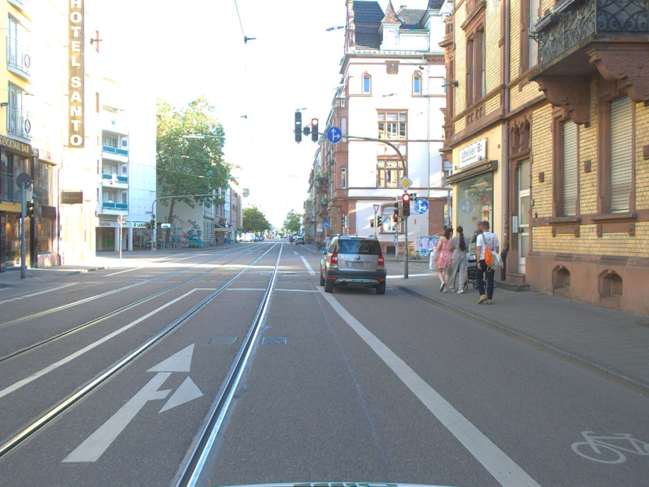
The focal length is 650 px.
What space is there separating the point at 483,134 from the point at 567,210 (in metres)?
5.66

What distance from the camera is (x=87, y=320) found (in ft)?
36.5

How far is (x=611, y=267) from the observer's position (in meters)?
12.7

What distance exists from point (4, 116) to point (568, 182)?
22.2 meters

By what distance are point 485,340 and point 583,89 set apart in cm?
621

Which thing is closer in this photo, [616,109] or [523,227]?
[616,109]

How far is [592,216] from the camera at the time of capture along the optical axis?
13.6m

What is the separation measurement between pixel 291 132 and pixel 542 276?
1244 cm

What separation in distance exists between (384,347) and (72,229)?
1226 inches

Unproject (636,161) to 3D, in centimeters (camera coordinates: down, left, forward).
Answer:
(-141, -565, 1197)

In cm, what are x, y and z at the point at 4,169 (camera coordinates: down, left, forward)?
(-303, 1367, 2769)

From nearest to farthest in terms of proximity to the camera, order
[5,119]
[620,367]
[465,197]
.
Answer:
1. [620,367]
2. [465,197]
3. [5,119]

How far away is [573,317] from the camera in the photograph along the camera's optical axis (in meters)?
12.1

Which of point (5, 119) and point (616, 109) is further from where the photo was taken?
point (5, 119)

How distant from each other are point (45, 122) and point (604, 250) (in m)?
26.7

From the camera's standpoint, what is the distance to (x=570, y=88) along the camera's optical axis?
13631mm

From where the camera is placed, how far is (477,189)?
2558 cm

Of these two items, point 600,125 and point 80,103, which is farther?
point 80,103

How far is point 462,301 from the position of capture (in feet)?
52.4

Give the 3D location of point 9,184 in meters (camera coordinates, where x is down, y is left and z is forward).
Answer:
(-2.45, 13.67, 28.14)

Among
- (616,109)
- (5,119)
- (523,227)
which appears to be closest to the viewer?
(616,109)

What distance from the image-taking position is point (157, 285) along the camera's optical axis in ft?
67.2

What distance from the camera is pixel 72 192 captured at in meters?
33.8
